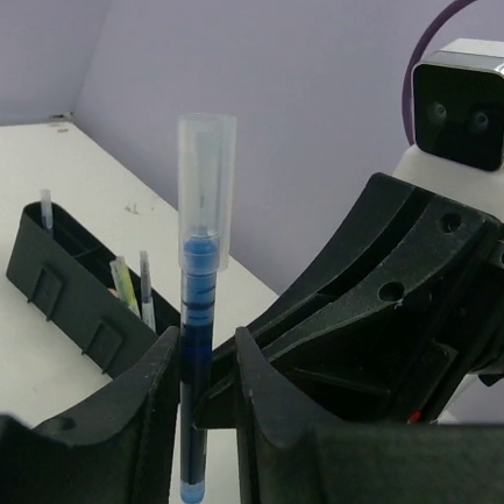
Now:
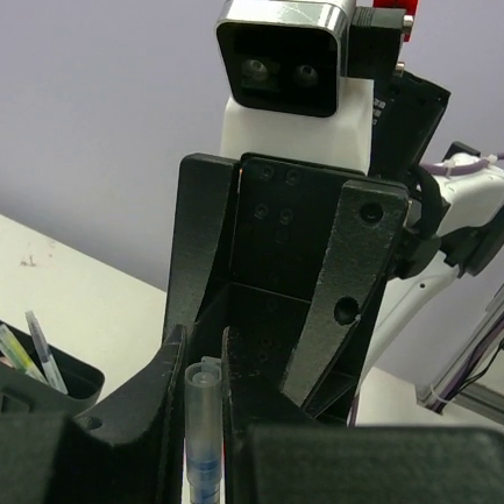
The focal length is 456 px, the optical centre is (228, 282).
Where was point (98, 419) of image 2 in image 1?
on the gripper
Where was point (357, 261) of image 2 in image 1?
moved
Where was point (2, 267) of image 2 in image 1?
[109, 207]
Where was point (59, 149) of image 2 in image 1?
[187, 110]
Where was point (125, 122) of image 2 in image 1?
[258, 98]
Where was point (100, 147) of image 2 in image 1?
[227, 117]
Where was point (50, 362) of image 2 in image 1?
[150, 304]
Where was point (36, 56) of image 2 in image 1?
[191, 16]
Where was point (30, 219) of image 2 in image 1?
[139, 170]
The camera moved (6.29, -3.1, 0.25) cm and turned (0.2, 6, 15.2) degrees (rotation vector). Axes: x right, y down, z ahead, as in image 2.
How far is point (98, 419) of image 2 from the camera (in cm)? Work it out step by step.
Match in image 1: it moves with the camera, so can't triangulate
Depth ≈ 7.8 cm
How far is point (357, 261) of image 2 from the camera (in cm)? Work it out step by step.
Match in image 1: it moved, so can't triangulate
Depth ≈ 14.9 cm
